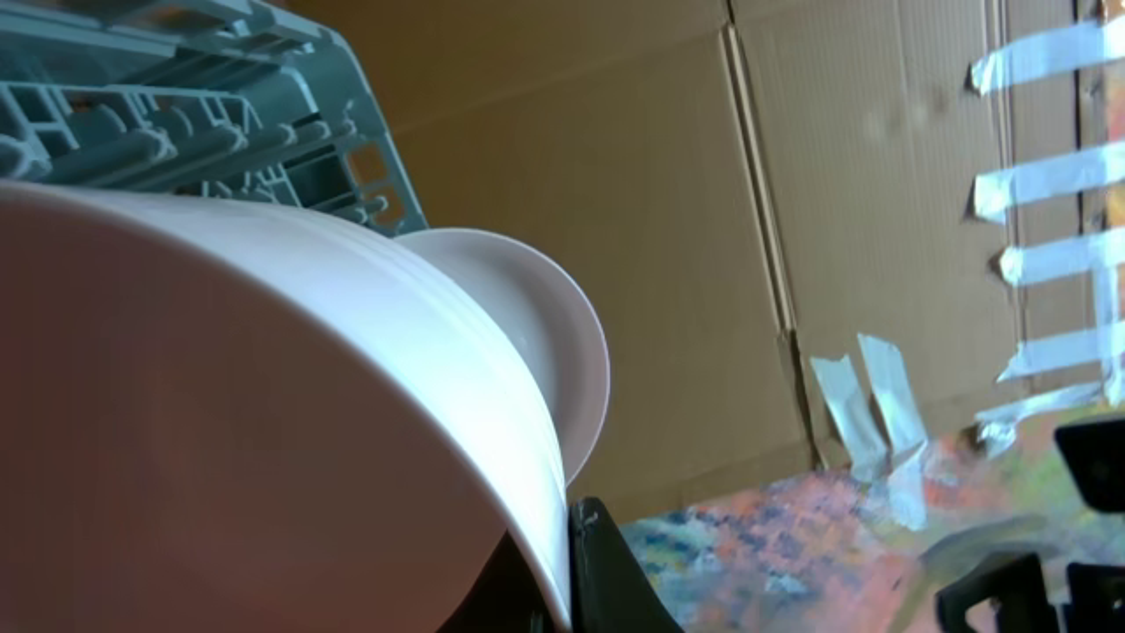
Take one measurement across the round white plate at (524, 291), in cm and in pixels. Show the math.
Physical size ≈ 13.8 cm
Opposite edges: (462, 229), (602, 425)
Size in pixels = √((602 - 462)² + (425 - 229)²) = 241 px
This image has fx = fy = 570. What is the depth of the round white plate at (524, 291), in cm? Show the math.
Depth = focal length × physical size / size in pixels = 570 × 13.8 / 241 = 32.6 cm
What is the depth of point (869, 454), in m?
0.791
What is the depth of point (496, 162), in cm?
65.2
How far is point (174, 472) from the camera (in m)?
0.114
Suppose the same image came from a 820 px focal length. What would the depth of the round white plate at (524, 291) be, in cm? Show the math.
Depth = focal length × physical size / size in pixels = 820 × 13.8 / 241 = 47.0 cm
